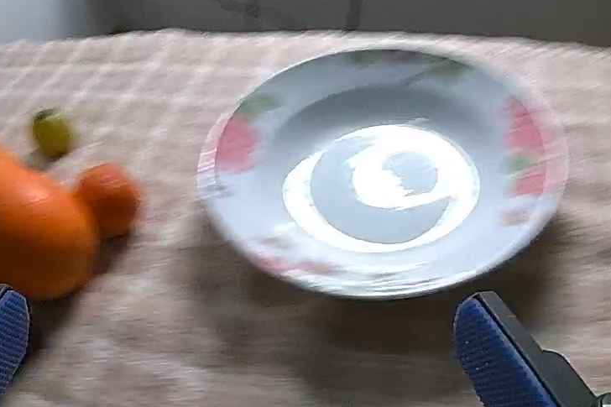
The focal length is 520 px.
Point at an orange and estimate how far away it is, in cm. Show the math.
Location: (110, 193)
Edge pixels: (94, 166), (130, 230)
Size in the image = sqrt((130 - 94)^2 + (230 - 166)^2) = 73 px
Physical size ≈ 4.0 cm
Distance from the camera = focal length * physical size / size in the image = 520 * 4.0 / 73 = 28.5 cm
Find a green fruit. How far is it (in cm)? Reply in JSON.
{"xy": [49, 128], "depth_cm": 35.1}
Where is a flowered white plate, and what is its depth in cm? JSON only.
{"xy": [371, 170], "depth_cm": 28.2}
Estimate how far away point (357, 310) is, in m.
0.22
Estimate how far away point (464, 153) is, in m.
0.27
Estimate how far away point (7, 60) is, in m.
0.50
